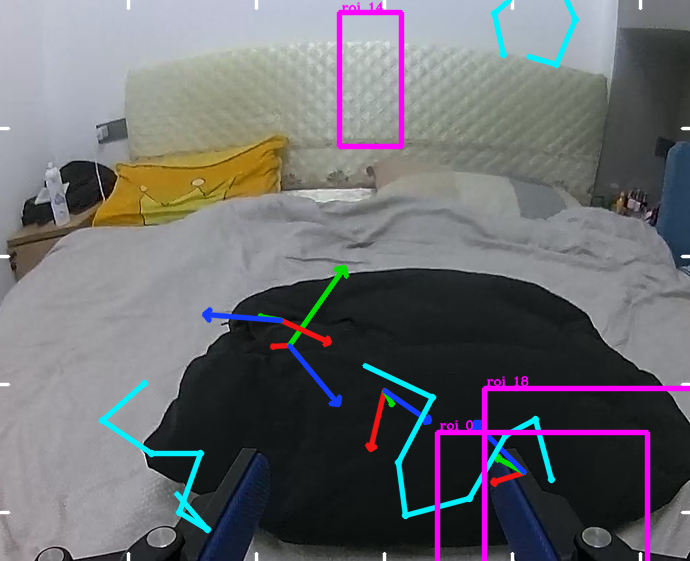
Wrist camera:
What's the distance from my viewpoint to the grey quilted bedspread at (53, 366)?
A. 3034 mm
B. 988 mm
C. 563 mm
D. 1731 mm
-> C
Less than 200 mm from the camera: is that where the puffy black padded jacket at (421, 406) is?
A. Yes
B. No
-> B
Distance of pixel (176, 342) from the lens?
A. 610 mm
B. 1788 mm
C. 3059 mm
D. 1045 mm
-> A
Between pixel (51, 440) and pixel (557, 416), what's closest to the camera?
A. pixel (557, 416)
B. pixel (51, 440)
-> A
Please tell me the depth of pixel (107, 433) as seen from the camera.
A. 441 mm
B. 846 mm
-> A
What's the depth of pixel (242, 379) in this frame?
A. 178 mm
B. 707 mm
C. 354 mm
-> C
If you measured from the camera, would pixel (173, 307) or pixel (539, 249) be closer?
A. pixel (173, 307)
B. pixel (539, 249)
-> A
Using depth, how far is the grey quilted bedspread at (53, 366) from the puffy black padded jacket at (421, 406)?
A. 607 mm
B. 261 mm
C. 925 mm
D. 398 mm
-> A
